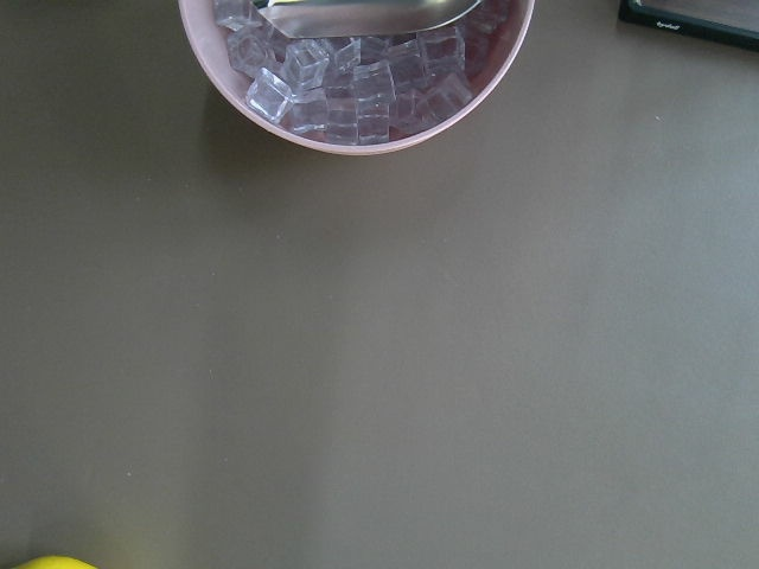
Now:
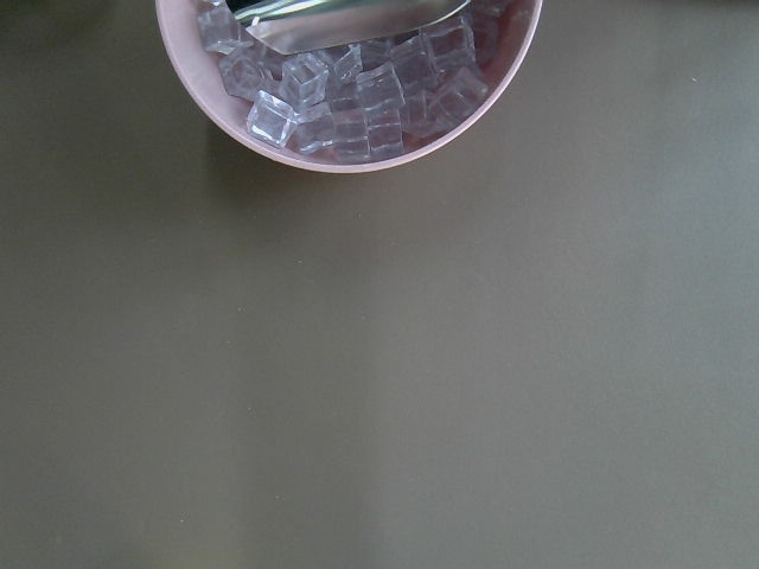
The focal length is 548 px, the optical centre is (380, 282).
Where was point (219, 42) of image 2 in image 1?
[231, 18]
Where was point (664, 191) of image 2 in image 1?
[620, 214]
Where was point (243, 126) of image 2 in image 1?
[242, 98]
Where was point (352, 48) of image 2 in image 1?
[353, 41]
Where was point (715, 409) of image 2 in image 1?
[644, 419]
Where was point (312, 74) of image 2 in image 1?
[313, 59]
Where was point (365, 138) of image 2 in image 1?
[355, 125]
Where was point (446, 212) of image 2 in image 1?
[421, 208]
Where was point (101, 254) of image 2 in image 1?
[85, 205]
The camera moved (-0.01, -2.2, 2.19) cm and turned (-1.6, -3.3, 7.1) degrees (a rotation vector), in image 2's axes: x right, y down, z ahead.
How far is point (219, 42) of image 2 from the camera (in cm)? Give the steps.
In image 1: (231, 18)
Lens distortion: small
Without the rotation = (231, 18) rotated by (1.6, 3.3, -7.1) degrees = (230, 22)
Parallax in y = 22 - 42 = -20 px
Pixels from centre = 22 - 282 = -260 px
Depth = (focal length * move down - pixels from centre * move ahead) / parallax = (548 * (-2.2) - (-260) * 2.19) / (-20) = (-1205.6 - (-569.4)) / (-20) = -636.2 / (-20) = 31.8 cm
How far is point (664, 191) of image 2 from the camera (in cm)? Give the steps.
In image 1: (620, 214)
Lens distortion: small
Without the rotation = (620, 214) rotated by (1.6, 3.3, -7.1) degrees = (648, 164)
Parallax in y = 164 - 191 = -27 px
Pixels from centre = 164 - 282 = -118 px
Depth = (focal length * move down - pixels from centre * move ahead) / parallax = (548 * (-2.2) - (-118) * 2.19) / (-27) = (-1205.6 - (-258.42)) / (-27) = -947.18 / (-27) = 35.1 cm
